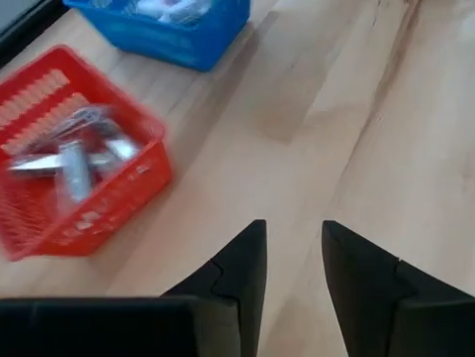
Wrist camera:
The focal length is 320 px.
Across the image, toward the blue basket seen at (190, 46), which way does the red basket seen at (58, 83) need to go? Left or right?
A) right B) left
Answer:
A
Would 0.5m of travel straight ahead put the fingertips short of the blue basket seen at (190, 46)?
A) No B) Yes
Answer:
A
